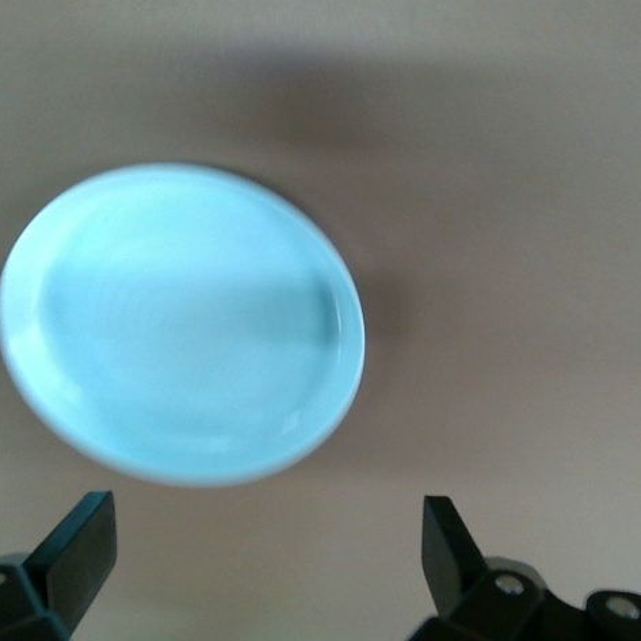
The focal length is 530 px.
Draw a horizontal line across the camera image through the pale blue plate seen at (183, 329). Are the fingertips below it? Yes.
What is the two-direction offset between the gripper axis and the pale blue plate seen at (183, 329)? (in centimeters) Left 5.3 cm, up 4.0 cm.
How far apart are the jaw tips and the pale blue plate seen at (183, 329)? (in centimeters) Around 13.5 cm.
